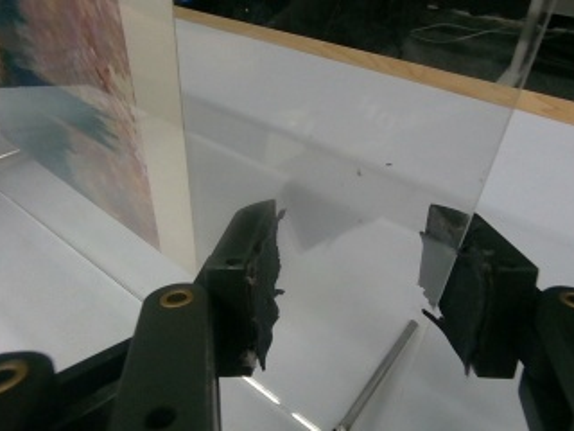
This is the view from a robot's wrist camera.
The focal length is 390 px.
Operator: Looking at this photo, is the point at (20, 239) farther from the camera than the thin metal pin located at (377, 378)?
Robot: Yep.
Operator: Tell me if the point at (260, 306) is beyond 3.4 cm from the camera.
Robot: Yep.
